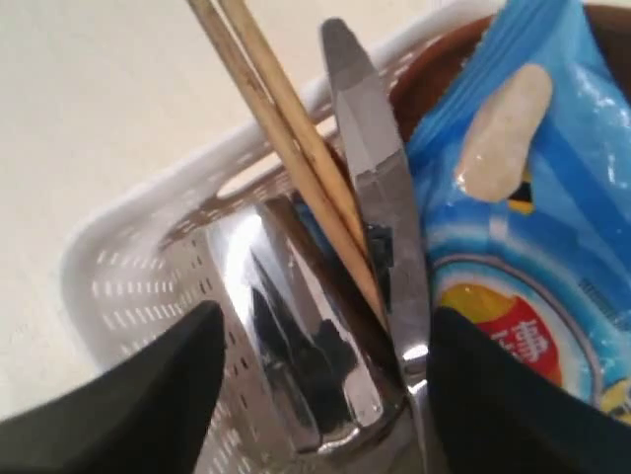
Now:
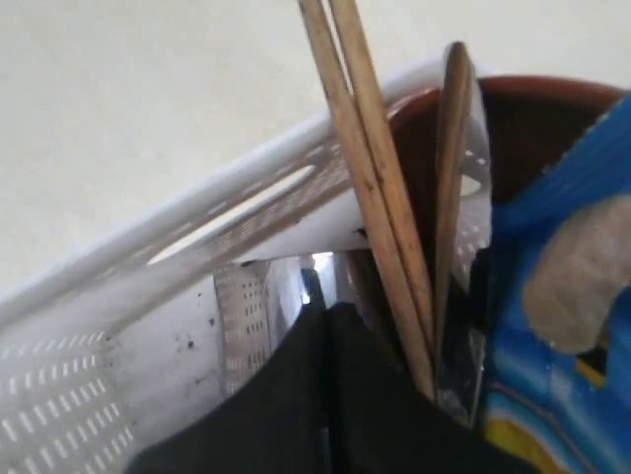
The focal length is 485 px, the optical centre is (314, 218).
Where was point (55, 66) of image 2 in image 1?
[141, 49]
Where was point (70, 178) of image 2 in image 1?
[155, 142]
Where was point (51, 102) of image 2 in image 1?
[139, 79]
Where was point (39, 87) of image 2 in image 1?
[129, 66]
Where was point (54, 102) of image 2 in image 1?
[141, 79]
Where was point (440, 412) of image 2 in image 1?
on the gripper
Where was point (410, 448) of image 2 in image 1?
on the gripper
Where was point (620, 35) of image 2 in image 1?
out of view
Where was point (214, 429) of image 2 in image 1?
on the gripper
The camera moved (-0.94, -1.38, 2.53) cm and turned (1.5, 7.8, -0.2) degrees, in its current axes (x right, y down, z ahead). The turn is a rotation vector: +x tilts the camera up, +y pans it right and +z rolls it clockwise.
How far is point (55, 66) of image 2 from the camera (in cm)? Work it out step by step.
Match in image 1: (141, 49)
Lens distortion: small
Without the rotation = (141, 49) rotated by (-1.5, -7.8, 0.2) degrees = (65, 53)
Disparity in y = 53 − 66 = -13 px
Pixels from centre = 53 − 218 = -165 px
Depth = (focal length × move down − pixels from centre × move ahead) ÷ disparity = (485 × (-1.38) − (-165) × 2.53) ÷ (-13) = (-669.3 − (-417.45)) ÷ (-13) = -251.85 ÷ (-13) = 19.4 cm
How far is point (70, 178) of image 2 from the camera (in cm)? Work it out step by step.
Match in image 1: (155, 142)
Lens distortion: small
Without the rotation = (155, 142) rotated by (-1.5, -7.8, 0.2) degrees = (79, 150)
Disparity in y = 150 − 178 = -28 px
Pixels from centre = 150 − 218 = -68 px
Depth = (focal length × move down − pixels from centre × move ahead) ÷ disparity = (485 × (-1.38) − (-68) × 2.53) ÷ (-28) = (-669.3 − (-172.04)) ÷ (-28) = -497.26 ÷ (-28) = 17.8 cm
